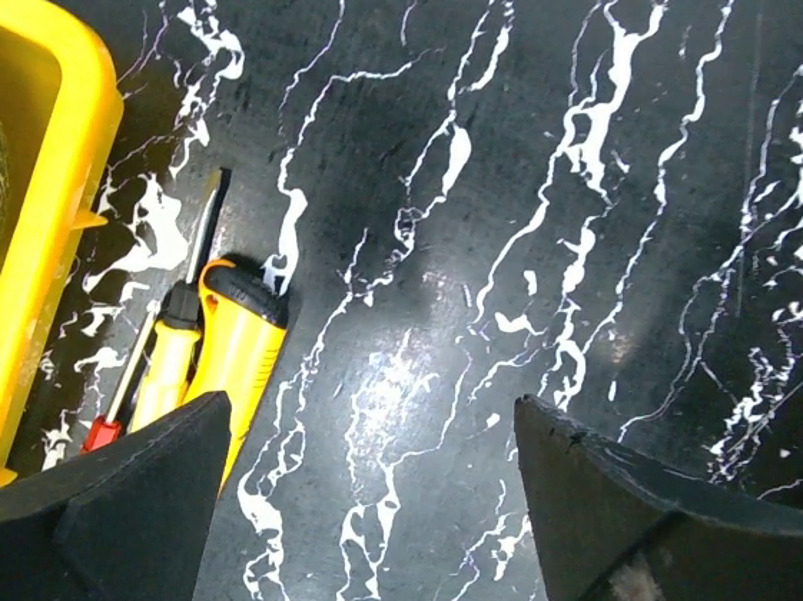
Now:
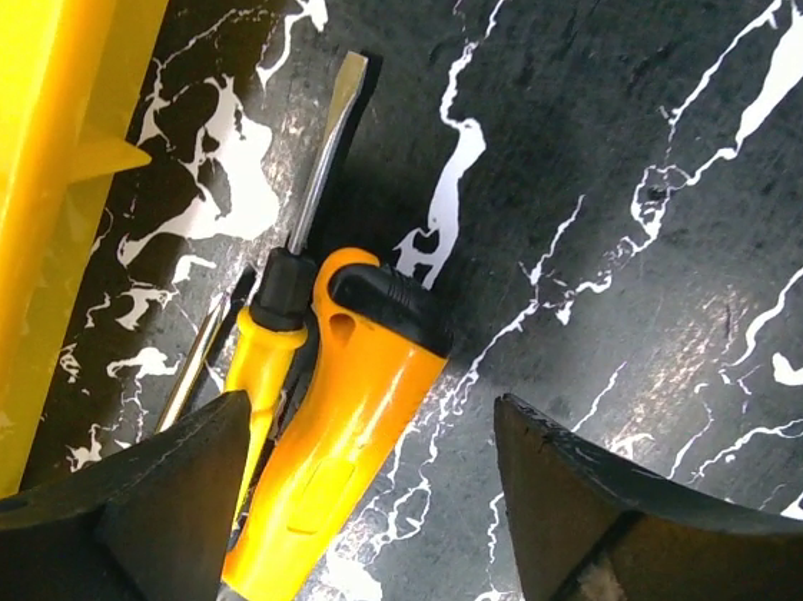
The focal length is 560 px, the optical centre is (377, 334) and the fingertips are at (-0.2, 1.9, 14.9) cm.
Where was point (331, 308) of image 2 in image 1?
[205, 291]
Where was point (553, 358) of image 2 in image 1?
[367, 329]
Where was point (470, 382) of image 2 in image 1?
[319, 350]
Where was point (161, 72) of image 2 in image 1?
[111, 172]
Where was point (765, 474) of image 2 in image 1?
[511, 393]
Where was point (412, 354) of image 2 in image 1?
[264, 327]
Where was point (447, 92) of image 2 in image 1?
[280, 175]
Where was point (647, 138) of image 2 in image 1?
[395, 193]
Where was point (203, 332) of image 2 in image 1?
[141, 333]
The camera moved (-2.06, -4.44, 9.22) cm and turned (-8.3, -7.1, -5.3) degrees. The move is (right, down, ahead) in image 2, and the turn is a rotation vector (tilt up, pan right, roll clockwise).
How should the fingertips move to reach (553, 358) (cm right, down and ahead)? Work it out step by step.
Match in image 1: (367, 329)
Lens distortion: small
Corrected for the turn = (367, 329) rotated by (8.3, 7.1, 5.3) degrees = (441, 249)
Disparity in x = 441 − 553 = -112 px
Pixels from centre = 441 − 377 = 64 px
Depth = (focal length × move right − pixels from centre × move ahead) ÷ disparity = (560 × (-2.06) − 64 × 9.22) ÷ (-112) = (-1153.6 − 590.08) ÷ (-112) = -1743.68 ÷ (-112) = 15.6 cm
Right of the camera = (x − centre x) × depth ÷ focal length = (553 − 377) × 15.6 ÷ 560 = 4.9 cm
Down from the camera = (y − centre y) × depth ÷ focal length = (358 − 334) × 15.6 ÷ 560 = 0.7 cm
From the fingertips = (right, down, depth) − fingertips = (4.9, 0.7, 15.6) − (-0.2, 1.9, 14.9) = (5.1, -1.2, 0.7) cm
Between the fingers? no
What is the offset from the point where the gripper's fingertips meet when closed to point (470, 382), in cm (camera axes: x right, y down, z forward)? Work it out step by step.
Match in image 1: (319, 350)
Lens distortion: small
Corrected for the turn = (319, 350) rotated by (8.3, 7.1, 5.3) degrees = (391, 266)
Disparity in y = 266 − 382 = -116 px
Pixels from centre = 266 − 334 = -68 px
Depth = (focal length × move down − pixels from centre × move ahead) ÷ disparity = (560 × (-4.44) − (-68) × 9.22) ÷ (-116) = (-2486.4 − (-626.96)) ÷ (-116) = -1859.44 ÷ (-116) = 16.0 cm
Right of the camera = (x − centre x) × depth ÷ focal length = (470 − 377) × 16.0 ÷ 560 = 2.7 cm
Down from the camera = (y − centre y) × depth ÷ focal length = (382 − 334) × 16.0 ÷ 560 = 1.4 cm
From the fingertips = (right, down, depth) − fingertips = (2.7, 1.4, 16.0) − (-0.2, 1.9, 14.9) = (2.9, -0.5, 1.1) cm
Between the fingers? maybe
